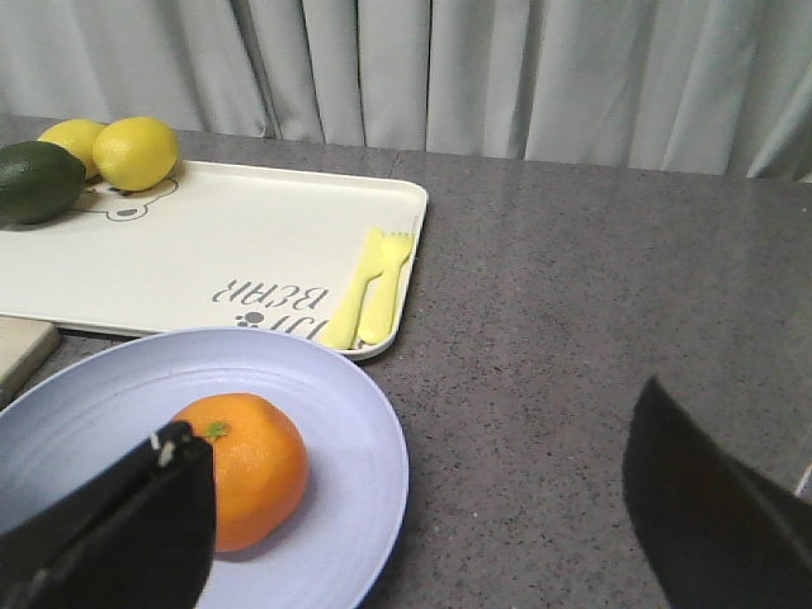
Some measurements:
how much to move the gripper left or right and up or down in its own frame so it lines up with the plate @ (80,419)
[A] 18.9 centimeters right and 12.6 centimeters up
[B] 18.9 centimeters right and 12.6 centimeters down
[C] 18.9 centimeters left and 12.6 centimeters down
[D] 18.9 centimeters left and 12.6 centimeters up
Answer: [C] 18.9 centimeters left and 12.6 centimeters down
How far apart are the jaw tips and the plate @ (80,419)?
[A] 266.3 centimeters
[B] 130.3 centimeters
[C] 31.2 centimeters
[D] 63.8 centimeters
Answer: [C] 31.2 centimeters
